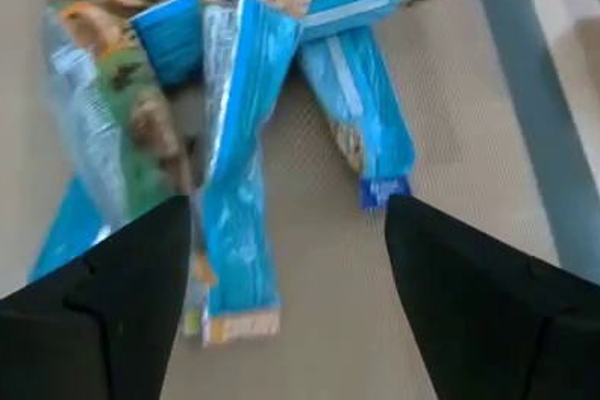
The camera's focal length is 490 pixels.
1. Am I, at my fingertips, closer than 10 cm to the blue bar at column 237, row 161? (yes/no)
Yes
